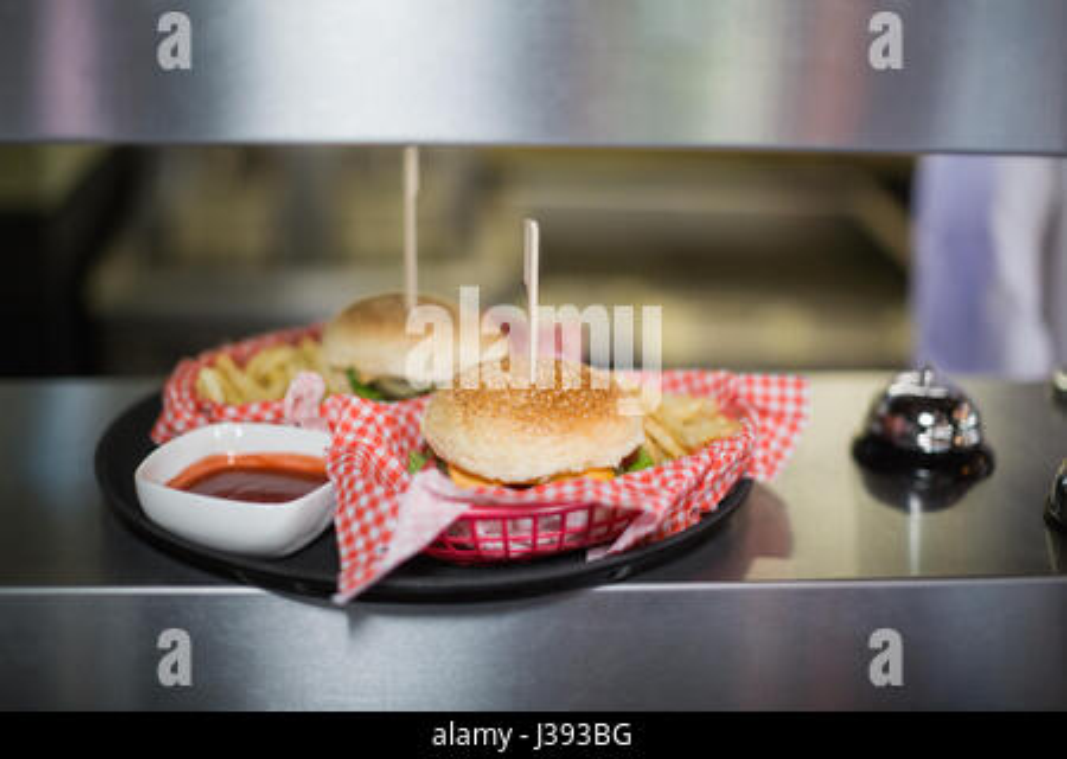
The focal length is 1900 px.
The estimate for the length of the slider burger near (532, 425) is 118 mm.
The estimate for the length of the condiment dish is 107 mm.
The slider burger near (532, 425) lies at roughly 1024 mm from the camera.
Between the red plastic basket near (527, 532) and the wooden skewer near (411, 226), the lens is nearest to the red plastic basket.
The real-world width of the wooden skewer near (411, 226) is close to 7 mm.
